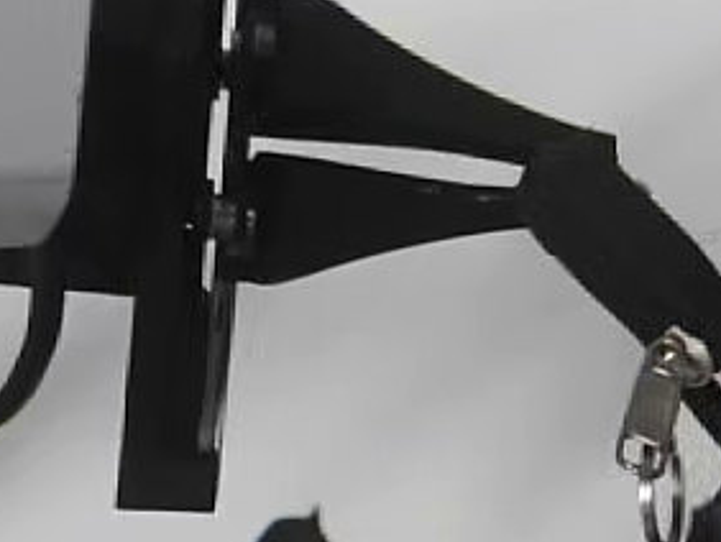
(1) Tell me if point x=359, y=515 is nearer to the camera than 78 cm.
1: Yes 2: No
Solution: 1: Yes
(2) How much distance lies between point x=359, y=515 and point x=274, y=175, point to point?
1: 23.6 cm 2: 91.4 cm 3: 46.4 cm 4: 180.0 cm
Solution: 1: 23.6 cm
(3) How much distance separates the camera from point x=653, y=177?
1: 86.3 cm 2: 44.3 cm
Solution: 2: 44.3 cm
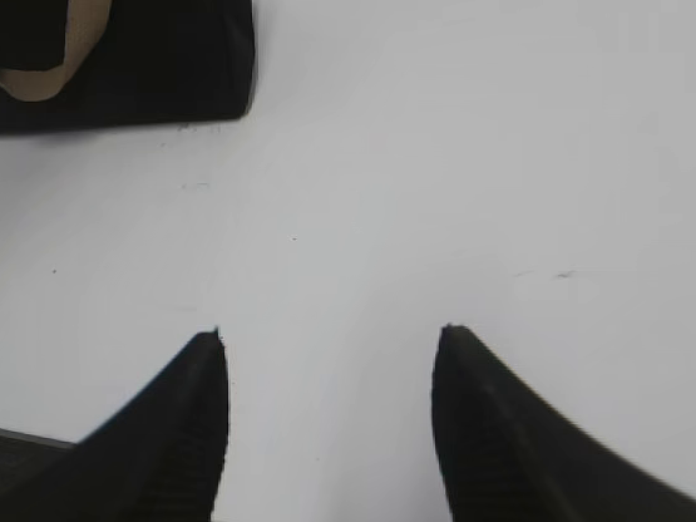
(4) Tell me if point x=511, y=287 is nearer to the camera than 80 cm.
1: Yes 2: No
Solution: 1: Yes
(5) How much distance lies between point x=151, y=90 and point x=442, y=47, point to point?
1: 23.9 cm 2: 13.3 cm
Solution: 1: 23.9 cm
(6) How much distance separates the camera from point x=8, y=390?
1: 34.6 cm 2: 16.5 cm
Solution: 1: 34.6 cm
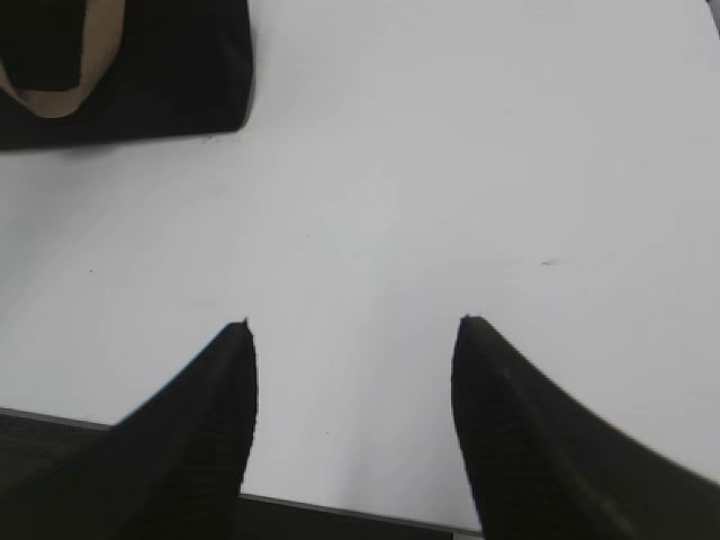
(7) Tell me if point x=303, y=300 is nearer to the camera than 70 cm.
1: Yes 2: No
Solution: 1: Yes
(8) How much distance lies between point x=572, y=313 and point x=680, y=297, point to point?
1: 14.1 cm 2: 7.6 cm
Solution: 2: 7.6 cm
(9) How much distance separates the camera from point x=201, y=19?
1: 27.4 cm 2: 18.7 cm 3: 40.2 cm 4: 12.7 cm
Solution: 3: 40.2 cm
